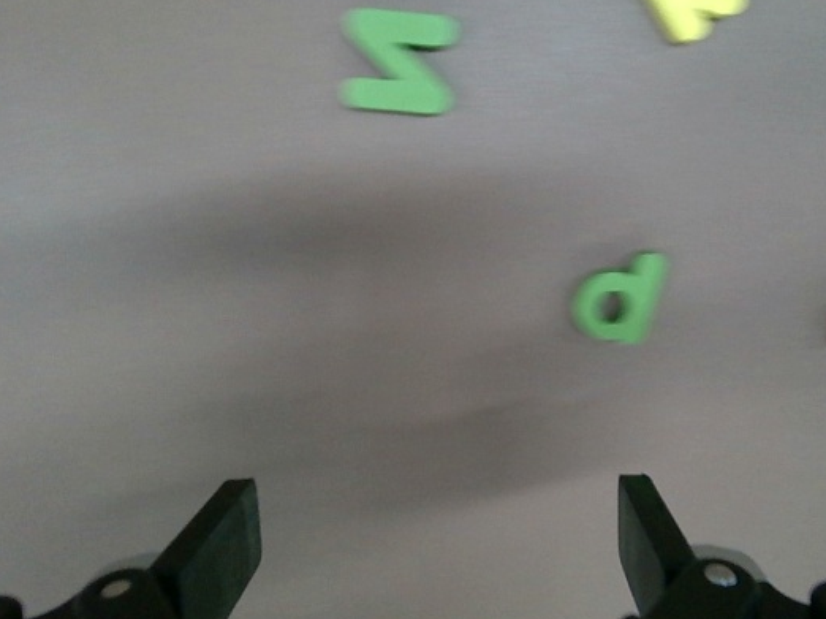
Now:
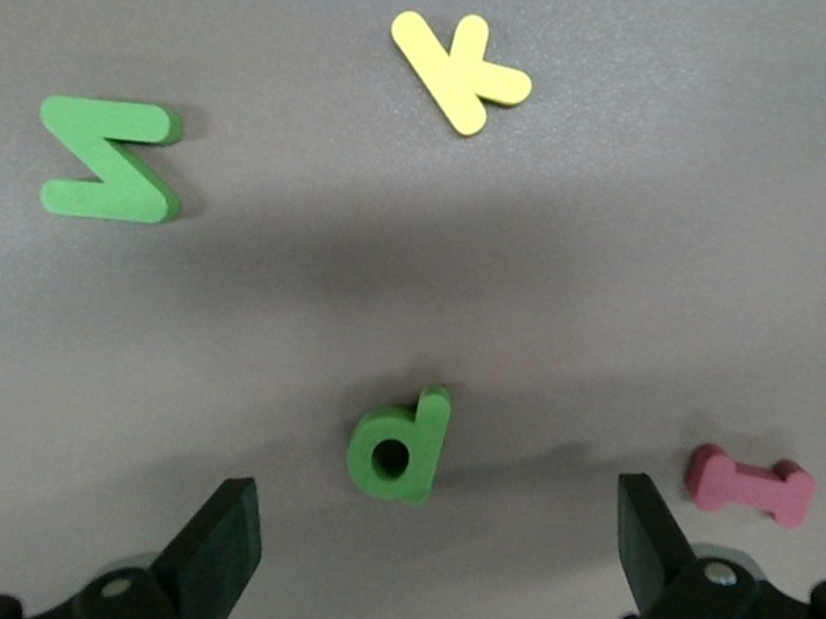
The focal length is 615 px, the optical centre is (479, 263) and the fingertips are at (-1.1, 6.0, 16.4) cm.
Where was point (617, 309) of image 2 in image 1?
[793, 188]
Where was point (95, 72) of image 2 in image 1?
out of view
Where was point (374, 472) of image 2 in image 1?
[603, 318]
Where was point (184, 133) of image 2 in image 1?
[460, 39]
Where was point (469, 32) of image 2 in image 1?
out of view
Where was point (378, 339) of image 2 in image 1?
[602, 213]
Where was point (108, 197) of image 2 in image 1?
[397, 92]
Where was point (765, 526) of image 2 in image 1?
out of view
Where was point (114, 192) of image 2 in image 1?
[402, 88]
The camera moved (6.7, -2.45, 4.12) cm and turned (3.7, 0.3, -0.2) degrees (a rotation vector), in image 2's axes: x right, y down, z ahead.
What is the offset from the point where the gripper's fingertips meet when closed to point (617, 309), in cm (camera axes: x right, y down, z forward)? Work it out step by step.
Same point in image 1: (793, 188)
Lens distortion: small
Corrected for the turn = (793, 188) rotated by (-3.7, -0.3, 0.2) degrees = (787, 229)
Disparity in x = 787 - 617 = 170 px
Pixels from centre = 787 - 479 = 308 px
Depth = (focal length · move right - pixels from centre · move ahead) / disparity = (615 · 6.7 - 308 · 4.12) / 170 = (4120.5 - 1268.96) / 170 = 2851.54 / 170 = 16.8 cm
Right of the camera = (x - centre x) · depth / focal length = (617 - 479) · 16.8 / 615 = 3.8 cm
Down from the camera = (y - centre y) · depth / focal length = (309 - 263) · 16.8 / 615 = 1.3 cm
From the fingertips = (right, down, depth) - fingertips = (3.8, 1.3, 16.8) - (-1.1, 6.0, 16.4) = (4.9, -4.7, 0.4) cm
Between the fingers? no
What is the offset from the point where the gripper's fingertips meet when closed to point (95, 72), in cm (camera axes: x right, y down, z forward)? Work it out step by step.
Same point in image 1: out of view, so can't triangulate
Estimated depth ≈ 15.4 cm
Right of the camera = (x - centre x) · depth / focal length = (95 - 479) · 15.4 / 615 = -9.6 cm
Down from the camera = (y - centre y) · depth / focal length = (72 - 263) · 15.4 / 615 = -4.8 cm
From the fingertips = (right, down, depth) - fingertips = (-9.6, -4.8, 15.4) - (-1.1, 6.0, 16.4) = (-8.5, -10.8, -1.0) cm
Between the fingers? no
